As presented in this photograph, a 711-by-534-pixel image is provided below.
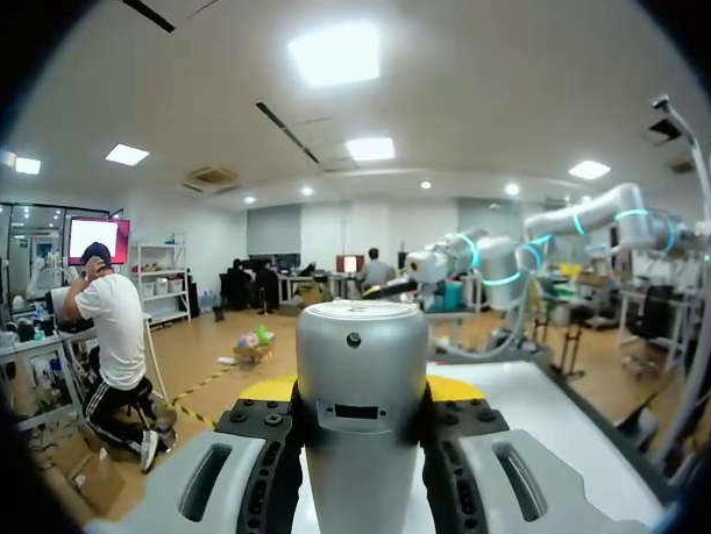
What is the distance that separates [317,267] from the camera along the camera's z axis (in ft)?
17.287

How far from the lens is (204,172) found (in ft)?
10.826

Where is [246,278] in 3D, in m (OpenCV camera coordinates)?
(-2.436, 0.250, 5.112)

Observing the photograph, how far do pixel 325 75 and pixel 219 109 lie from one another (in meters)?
1.165

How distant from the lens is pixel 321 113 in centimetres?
221.8

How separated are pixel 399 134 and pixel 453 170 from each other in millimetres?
1385

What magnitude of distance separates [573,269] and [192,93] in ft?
19.610

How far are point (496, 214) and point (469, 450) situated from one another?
541.1 cm

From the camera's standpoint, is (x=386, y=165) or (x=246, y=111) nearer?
(x=246, y=111)

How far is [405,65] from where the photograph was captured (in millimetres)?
1459

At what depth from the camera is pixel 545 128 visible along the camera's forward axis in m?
1.873

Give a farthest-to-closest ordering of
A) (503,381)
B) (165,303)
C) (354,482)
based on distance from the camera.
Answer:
1. (165,303)
2. (503,381)
3. (354,482)

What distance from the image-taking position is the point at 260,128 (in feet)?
7.759

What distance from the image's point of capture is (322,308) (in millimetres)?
89

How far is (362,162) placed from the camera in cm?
362.8

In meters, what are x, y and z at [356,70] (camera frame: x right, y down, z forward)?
(-0.012, -1.553, 1.489)

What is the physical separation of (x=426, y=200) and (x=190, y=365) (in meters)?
4.882

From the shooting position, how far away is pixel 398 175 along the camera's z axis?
12.818 feet

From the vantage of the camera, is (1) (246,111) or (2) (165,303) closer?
(1) (246,111)

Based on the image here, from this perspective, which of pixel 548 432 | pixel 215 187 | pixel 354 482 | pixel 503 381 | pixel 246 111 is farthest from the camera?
pixel 215 187

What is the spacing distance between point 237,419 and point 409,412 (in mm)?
59

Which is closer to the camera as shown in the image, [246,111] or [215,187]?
[246,111]

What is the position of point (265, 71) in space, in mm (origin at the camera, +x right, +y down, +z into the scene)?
(-751, -1594, 1441)
